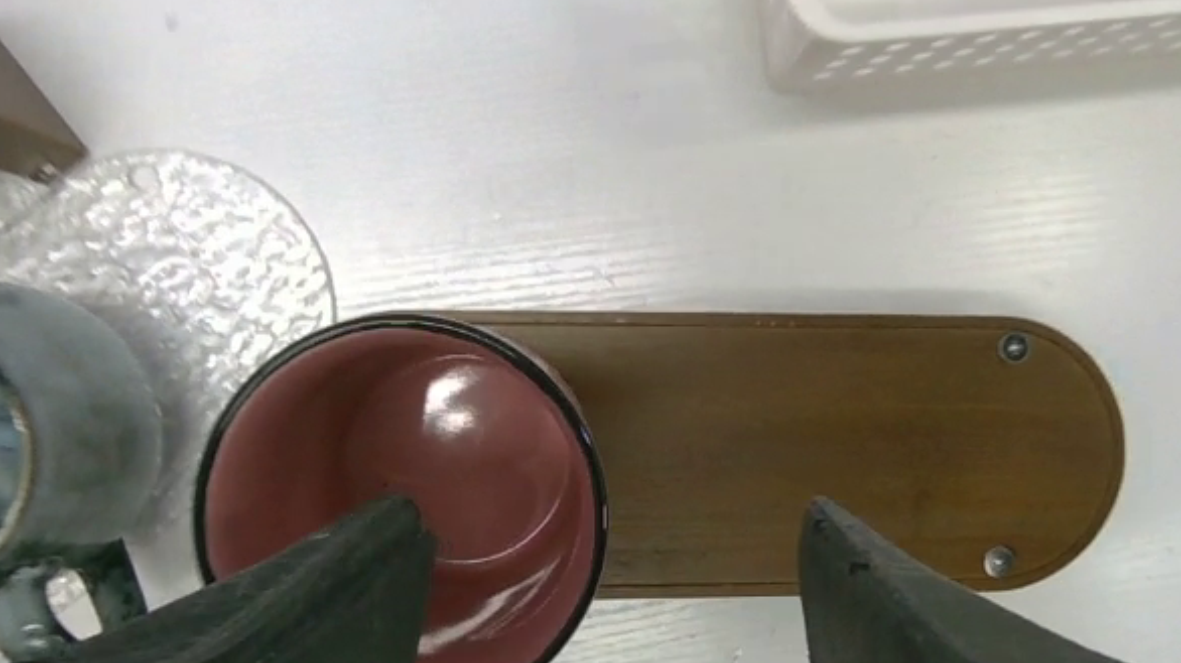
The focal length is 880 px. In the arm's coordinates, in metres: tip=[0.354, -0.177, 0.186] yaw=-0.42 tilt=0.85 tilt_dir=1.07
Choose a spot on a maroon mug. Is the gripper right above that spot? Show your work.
Maroon mug: at (408, 408)
Going straight down, the gripper lands at: (602, 481)
Offset right in the image: about -0.062 m
Offset up in the image: about 0.012 m
Image right, in the arm's axes = (cos(yaw), sin(yaw)) = (cos(-0.42), sin(-0.42)) = (0.913, -0.408)
Image up, in the arm's axes = (-sin(yaw), cos(yaw)) = (0.408, 0.913)
Move = offset right * image right + offset up * image up = -0.062 * (0.913, -0.408) + 0.012 * (0.408, 0.913) = (-0.052, 0.036) m
New position = tip + move = (0.354, -0.177) + (-0.052, 0.036) = (0.302, -0.141) m
Length of the move = sqrt((-0.052)^2 + 0.036^2) = 0.063 m
Lined up (within 0.02 m)? 0.063 >= 0.02, so no
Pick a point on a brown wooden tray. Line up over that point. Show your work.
Brown wooden tray: at (758, 412)
Going straight down, the gripper lands at: (602, 481)
Offset right in the image: about 0.058 m
Offset up in the image: about 0.010 m
Image right, in the arm's axes = (cos(yaw), sin(yaw)) = (cos(-0.42), sin(-0.42)) = (0.913, -0.408)
Image up, in the arm's axes = (-sin(yaw), cos(yaw)) = (0.408, 0.913)
Move = offset right * image right + offset up * image up = 0.058 * (0.913, -0.408) + 0.010 * (0.408, 0.913) = (0.057, -0.015) m
New position = tip + move = (0.354, -0.177) + (0.057, -0.015) = (0.411, -0.192) m
Length of the move = sqrt(0.057^2 + (-0.015)^2) = 0.059 m
Lined up before moving (within 0.02 m)? 0.059 >= 0.02, so no
